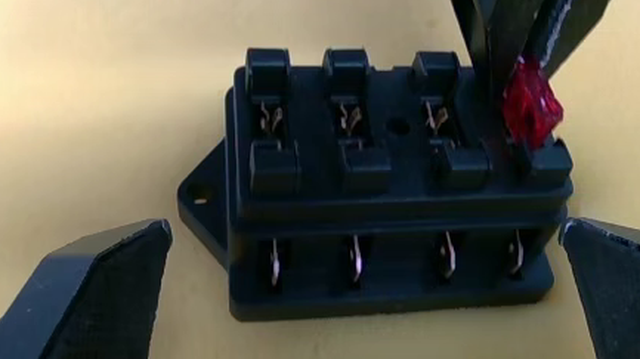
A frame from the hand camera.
| the red fuse located at (x=534, y=111) aperture needed | 1.0 cm |
| viewer distance to the red fuse located at (x=534, y=111) | 10.7 cm |
